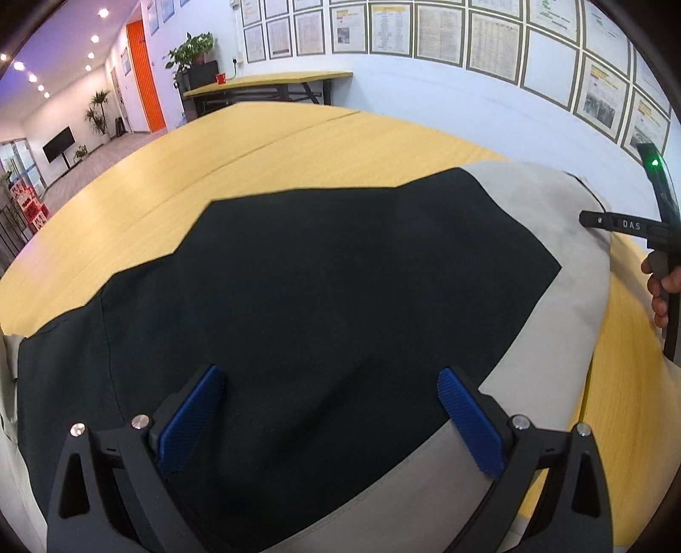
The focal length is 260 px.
Need depth of the spot at pixel (400, 316) from the camera.

Approx. 0.130 metres.

Length of the straight line joining the yellow table at (298, 141) and the spot at pixel (400, 316)?

Approx. 0.291 metres.

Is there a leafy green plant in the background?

Yes, there is a leafy green plant in the background.

What's the as-the-crow-flies distance from the spot at pixel (194, 185) to the spot at pixel (391, 167)?

Approx. 0.221 metres.

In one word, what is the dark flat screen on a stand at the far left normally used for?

Viewing

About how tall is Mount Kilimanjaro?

About 5,895 metres

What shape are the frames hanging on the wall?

Rectangular

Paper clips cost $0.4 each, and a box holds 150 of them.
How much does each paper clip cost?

Each paper clip costs $0.4.

